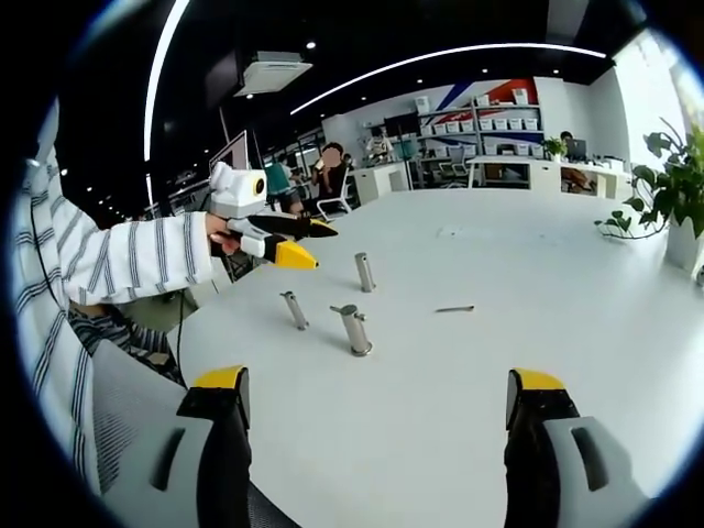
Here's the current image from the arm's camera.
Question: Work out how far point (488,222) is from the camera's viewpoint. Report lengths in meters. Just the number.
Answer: 0.55

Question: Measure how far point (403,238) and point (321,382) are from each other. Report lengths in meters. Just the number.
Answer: 0.41

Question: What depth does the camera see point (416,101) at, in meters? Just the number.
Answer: 4.25

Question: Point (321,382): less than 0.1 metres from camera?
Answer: no

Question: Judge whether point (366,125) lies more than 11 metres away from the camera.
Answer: no

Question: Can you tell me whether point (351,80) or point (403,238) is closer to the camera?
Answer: point (403,238)

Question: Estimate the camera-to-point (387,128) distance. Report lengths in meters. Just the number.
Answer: 3.50

